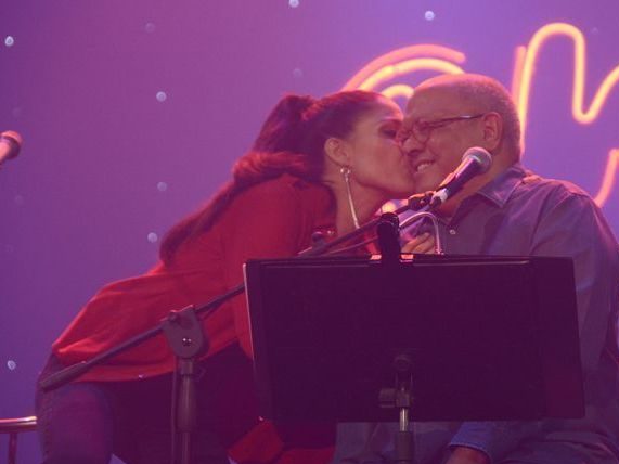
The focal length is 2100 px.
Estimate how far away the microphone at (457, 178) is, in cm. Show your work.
Edge pixels: (430, 208), (487, 151)
Real size across the line of sight ~ 15.5 cm
Apparent size = sqrt((487 - 430)**2 + (208 - 151)**2) = 81 px
Depth = focal length * real size / apparent size = 2100 * 15.5 / 81 = 401.9 cm
